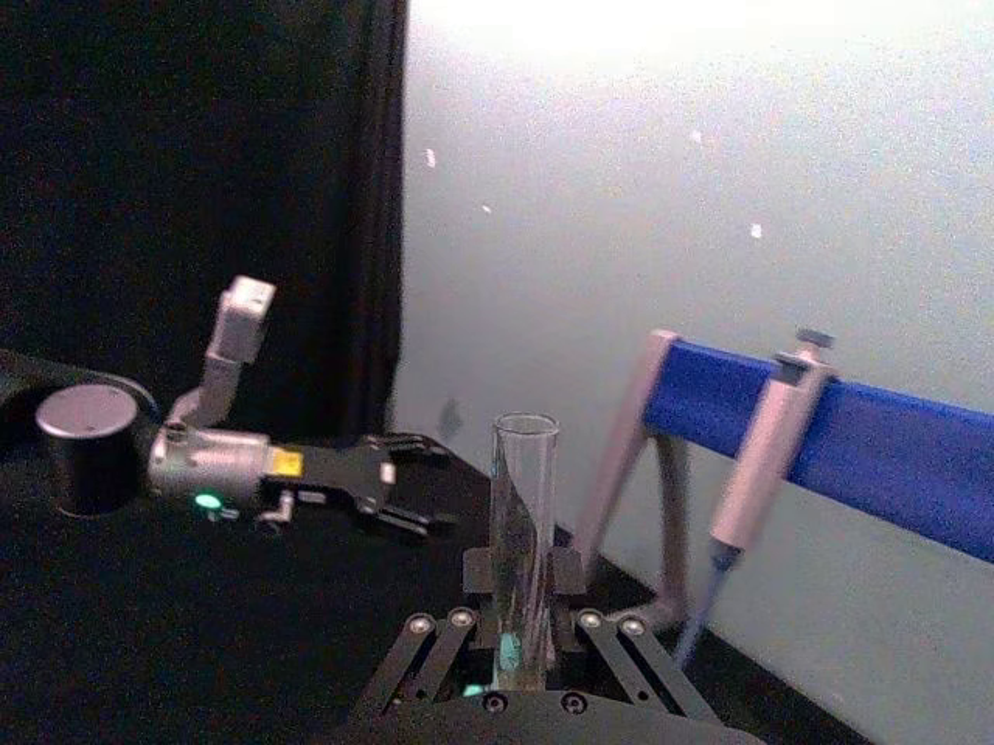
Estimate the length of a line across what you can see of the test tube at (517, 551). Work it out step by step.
Physical span ~ 1.3 cm
Opposite edges: (491, 550), (548, 553)
Span in the image = sqrt((548 - 491)**2 + (553 - 550)**2) = 57 px
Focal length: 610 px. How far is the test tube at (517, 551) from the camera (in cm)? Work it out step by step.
Distance from the camera = focal length * physical span / span in the image = 610 * 1.3 / 57 = 13.9 cm
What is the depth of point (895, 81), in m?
0.425
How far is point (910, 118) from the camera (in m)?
0.418
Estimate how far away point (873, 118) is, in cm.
43.7
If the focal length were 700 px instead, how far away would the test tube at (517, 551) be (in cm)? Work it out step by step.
Distance from the camera = focal length * physical span / span in the image = 700 * 1.3 / 57 = 16.0 cm
